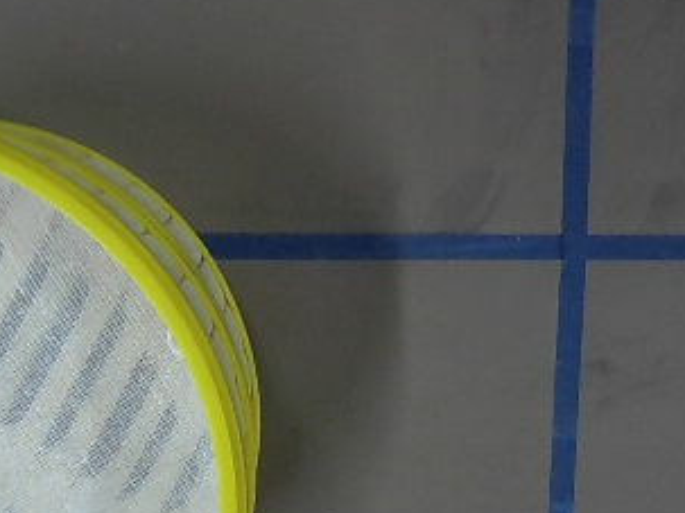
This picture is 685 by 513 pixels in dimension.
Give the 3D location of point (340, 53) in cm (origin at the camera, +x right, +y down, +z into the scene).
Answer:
(-0.1, -7.5, 38.9)

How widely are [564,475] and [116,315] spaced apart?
7.85 inches

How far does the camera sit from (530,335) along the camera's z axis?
1.330 ft

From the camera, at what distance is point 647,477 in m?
0.415

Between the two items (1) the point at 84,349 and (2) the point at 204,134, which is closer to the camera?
(1) the point at 84,349

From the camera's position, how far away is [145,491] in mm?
313

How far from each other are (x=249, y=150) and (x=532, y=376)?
0.140 m

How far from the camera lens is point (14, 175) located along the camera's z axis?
0.267 metres

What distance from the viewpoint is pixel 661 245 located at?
1.330 ft

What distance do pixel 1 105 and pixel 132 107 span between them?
4.8cm

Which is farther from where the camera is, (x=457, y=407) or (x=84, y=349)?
(x=457, y=407)

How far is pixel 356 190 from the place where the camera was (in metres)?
0.395

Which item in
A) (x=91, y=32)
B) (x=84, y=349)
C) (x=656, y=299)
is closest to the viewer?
(x=84, y=349)

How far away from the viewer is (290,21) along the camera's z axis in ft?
1.270

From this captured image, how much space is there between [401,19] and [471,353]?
129 mm

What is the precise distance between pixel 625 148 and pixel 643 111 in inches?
0.59

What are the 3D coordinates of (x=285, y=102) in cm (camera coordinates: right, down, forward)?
(-2.1, -5.7, 39.0)

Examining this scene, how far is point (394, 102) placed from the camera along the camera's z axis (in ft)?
1.288

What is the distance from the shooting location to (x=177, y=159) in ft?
1.277

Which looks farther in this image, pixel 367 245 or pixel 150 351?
pixel 367 245

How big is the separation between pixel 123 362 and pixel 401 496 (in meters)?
0.147

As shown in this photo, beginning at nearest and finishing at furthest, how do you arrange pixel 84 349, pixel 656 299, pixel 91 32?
pixel 84 349 < pixel 91 32 < pixel 656 299

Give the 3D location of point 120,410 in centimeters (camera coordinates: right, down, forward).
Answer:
(-6.6, 4.6, 31.0)
